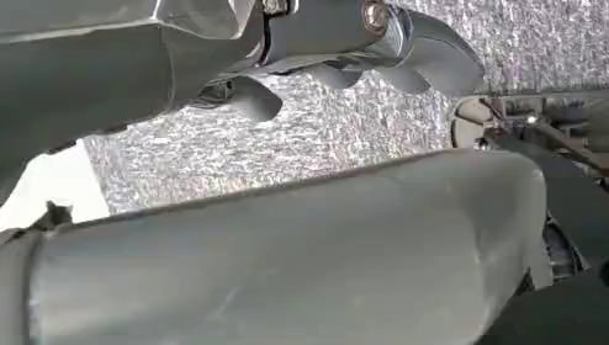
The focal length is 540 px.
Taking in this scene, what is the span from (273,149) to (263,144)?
2.0 cm

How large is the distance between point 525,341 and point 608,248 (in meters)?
0.114

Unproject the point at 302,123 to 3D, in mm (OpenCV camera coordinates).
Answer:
(-1, -69, 790)

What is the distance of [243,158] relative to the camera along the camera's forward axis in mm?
877

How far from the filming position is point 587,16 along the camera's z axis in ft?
1.783

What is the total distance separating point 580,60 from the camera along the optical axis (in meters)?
0.560

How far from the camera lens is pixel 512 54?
1.957 ft

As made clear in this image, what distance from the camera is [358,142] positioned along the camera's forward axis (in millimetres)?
749

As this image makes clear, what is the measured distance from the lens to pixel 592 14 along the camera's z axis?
21.25 inches

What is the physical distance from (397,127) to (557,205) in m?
0.380

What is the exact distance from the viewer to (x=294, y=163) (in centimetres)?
82.3

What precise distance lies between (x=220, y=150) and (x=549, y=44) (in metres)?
0.527

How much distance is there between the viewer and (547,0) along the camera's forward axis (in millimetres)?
560

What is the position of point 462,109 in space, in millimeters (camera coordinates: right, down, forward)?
(190, -76, 642)

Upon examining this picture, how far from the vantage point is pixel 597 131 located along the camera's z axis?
1.811 feet

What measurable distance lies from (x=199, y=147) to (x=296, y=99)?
22.9 centimetres

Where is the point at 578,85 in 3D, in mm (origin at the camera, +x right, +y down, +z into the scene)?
(294, -93, 566)
